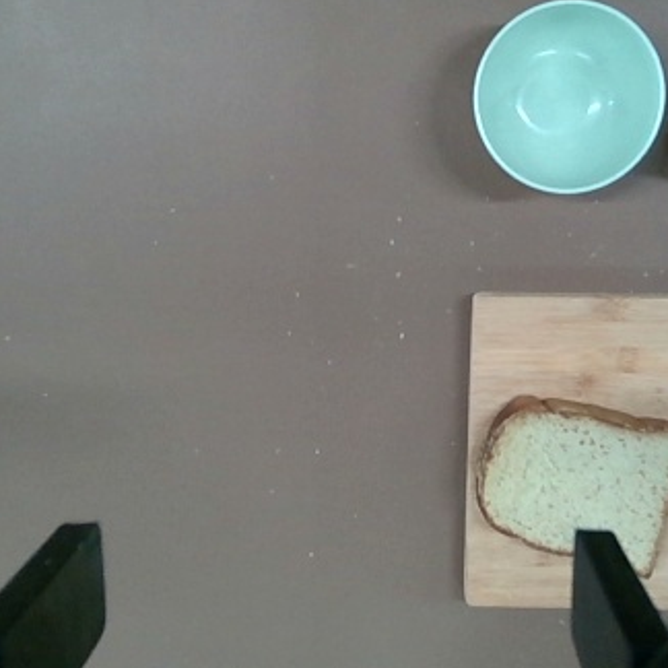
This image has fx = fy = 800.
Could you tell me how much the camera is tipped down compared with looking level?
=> Around 74 deg
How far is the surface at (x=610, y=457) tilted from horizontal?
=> Around 1 deg
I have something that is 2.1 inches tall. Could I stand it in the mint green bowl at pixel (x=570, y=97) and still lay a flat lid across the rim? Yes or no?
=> No
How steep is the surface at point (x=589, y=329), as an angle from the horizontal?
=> Around 1 deg
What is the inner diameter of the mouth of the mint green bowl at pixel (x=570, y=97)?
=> Around 4.1 inches
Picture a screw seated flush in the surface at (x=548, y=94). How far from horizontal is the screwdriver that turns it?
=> Around 84 deg
